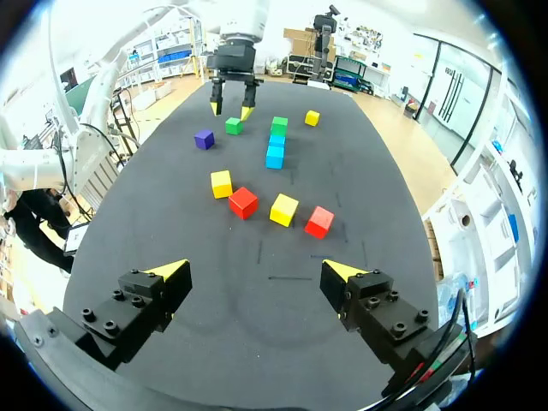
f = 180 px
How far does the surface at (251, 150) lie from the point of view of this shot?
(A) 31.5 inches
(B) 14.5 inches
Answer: B
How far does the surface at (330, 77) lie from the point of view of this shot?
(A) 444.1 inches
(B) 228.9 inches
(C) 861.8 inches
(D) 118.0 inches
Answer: D
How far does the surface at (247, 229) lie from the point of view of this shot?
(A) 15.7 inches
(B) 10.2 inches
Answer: B
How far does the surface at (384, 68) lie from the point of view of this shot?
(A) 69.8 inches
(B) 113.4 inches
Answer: B
